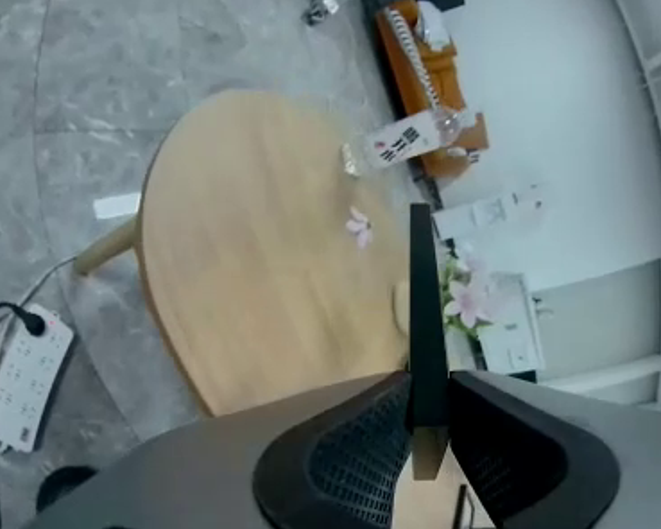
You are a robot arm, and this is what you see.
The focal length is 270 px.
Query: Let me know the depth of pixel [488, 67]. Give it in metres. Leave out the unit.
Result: 2.083
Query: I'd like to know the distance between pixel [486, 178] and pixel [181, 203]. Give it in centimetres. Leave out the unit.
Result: 297.9
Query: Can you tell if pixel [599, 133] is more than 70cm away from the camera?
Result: Yes.
